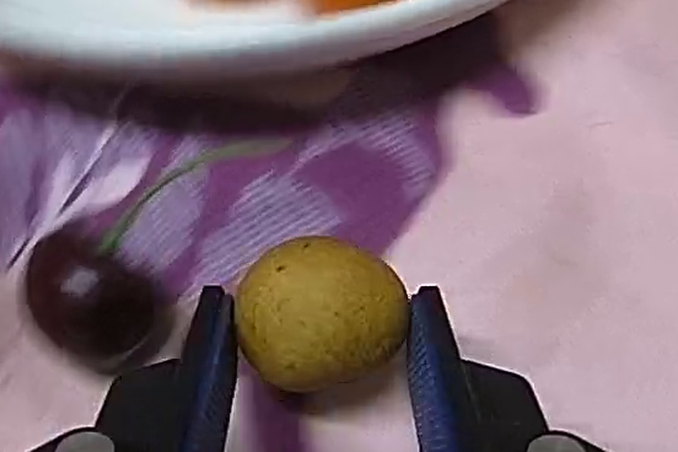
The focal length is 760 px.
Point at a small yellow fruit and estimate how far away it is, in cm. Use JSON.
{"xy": [319, 312], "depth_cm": 11.1}
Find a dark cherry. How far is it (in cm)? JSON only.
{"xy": [89, 310], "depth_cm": 13.0}
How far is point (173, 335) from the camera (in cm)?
14.8
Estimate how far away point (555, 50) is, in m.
0.187
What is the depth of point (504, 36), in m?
0.192
